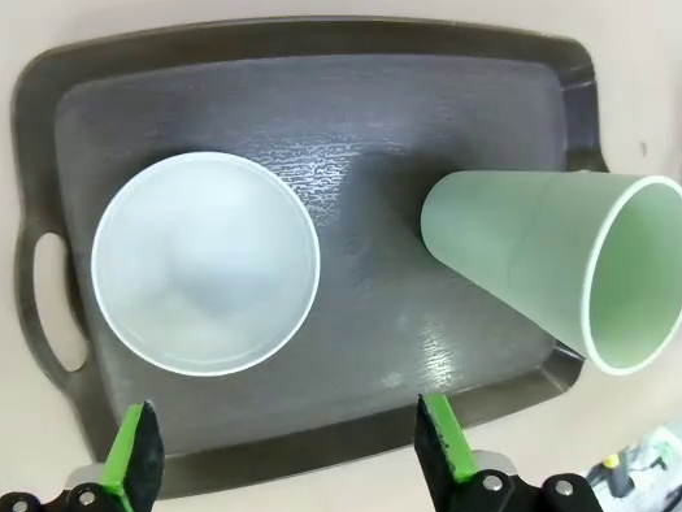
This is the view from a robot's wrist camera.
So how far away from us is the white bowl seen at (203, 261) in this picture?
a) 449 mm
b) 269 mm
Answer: b
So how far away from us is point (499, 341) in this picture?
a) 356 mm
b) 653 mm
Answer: a
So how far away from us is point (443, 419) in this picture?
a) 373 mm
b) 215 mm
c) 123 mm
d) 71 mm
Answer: c
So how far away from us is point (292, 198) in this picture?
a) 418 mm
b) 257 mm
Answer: b
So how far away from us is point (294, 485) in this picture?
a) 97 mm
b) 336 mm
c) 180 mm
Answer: b
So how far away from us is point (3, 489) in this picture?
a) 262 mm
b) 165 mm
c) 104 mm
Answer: a
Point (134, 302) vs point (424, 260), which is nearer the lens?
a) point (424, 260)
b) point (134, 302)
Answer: b
